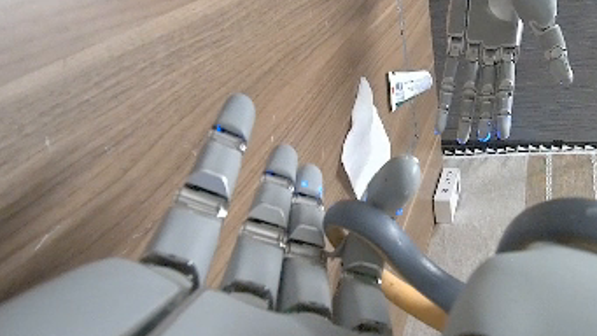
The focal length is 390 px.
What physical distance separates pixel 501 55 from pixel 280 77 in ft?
0.869

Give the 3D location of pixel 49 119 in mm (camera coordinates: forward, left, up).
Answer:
(232, 124, 20)

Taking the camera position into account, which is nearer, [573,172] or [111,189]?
[111,189]

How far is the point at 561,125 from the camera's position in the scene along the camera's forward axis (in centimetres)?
172.6

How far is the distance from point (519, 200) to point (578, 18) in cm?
116.7

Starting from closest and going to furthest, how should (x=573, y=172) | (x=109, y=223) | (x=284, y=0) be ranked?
(x=109, y=223), (x=284, y=0), (x=573, y=172)

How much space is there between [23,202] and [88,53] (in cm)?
8.3

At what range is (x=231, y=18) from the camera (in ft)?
1.142

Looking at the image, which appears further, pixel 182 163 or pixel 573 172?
pixel 573 172

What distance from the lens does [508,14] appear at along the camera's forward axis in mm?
435

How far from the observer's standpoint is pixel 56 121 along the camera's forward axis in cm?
23.5

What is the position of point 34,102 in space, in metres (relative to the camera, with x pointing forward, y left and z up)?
(0.227, 0.128, 0.028)

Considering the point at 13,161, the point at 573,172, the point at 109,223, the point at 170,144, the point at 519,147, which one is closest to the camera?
the point at 13,161

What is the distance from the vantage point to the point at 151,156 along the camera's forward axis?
0.280m

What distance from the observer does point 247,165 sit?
356 millimetres

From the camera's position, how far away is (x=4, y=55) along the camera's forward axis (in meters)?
0.219

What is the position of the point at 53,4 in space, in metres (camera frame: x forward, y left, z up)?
(0.238, 0.121, 0.074)

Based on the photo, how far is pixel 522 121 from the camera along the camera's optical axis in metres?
1.816

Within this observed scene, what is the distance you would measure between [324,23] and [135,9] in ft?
0.816

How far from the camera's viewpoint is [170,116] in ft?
0.963

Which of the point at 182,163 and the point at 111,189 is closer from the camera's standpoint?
the point at 111,189

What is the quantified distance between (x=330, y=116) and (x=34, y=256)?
33.2cm

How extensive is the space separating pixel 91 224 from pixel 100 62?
0.086 metres
